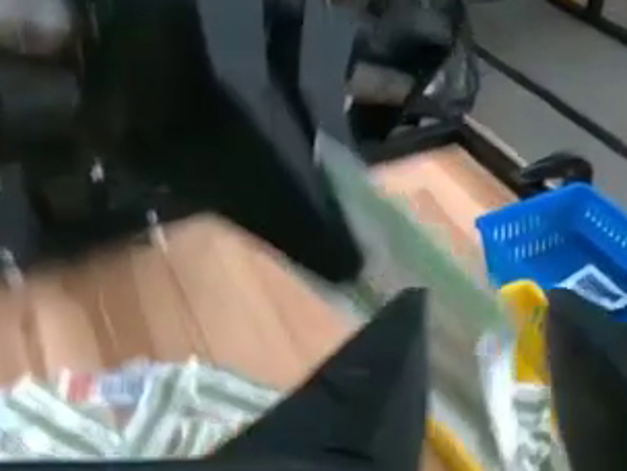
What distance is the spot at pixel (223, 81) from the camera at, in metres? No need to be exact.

0.16 m.

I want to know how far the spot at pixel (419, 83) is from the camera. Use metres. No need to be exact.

0.25 m.

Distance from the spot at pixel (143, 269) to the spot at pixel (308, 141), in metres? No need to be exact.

0.42 m.

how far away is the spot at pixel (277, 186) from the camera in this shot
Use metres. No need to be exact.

0.16 m.

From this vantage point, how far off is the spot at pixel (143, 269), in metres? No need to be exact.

0.56 m.

